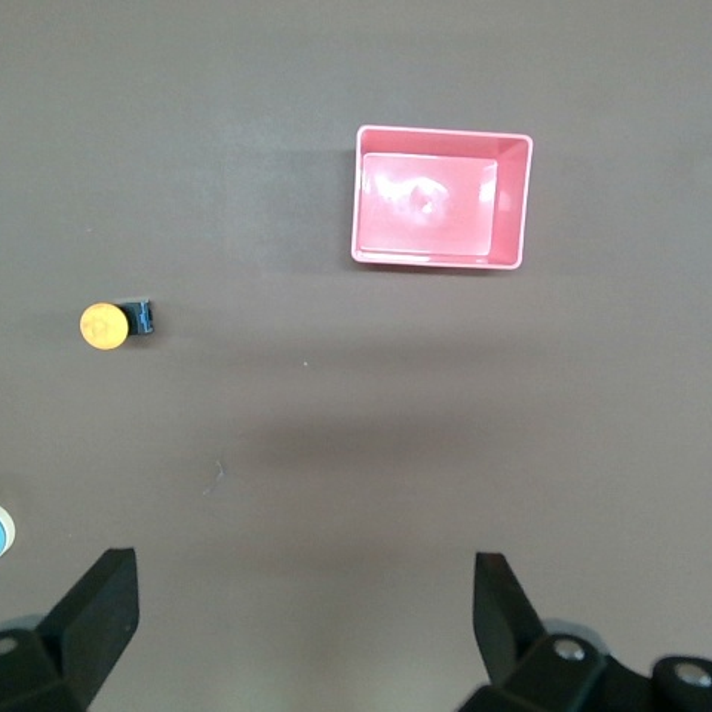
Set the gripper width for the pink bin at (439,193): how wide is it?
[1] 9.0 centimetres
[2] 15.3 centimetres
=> [2] 15.3 centimetres
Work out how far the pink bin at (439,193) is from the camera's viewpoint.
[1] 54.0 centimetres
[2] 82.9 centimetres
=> [1] 54.0 centimetres
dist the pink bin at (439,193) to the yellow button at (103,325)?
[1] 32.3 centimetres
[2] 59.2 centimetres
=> [1] 32.3 centimetres
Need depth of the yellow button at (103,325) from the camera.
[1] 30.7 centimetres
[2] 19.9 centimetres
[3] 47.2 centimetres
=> [3] 47.2 centimetres
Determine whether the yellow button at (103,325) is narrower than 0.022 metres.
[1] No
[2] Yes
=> [1] No
